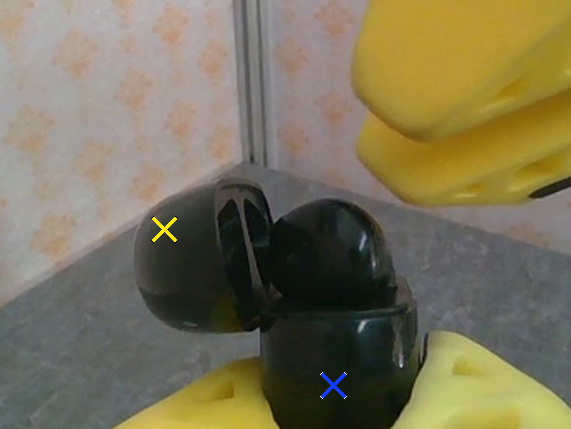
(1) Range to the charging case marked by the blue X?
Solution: 75 millimetres
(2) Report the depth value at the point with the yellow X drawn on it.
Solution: 83 millimetres
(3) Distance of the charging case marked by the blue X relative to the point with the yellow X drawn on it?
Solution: 28 millimetres
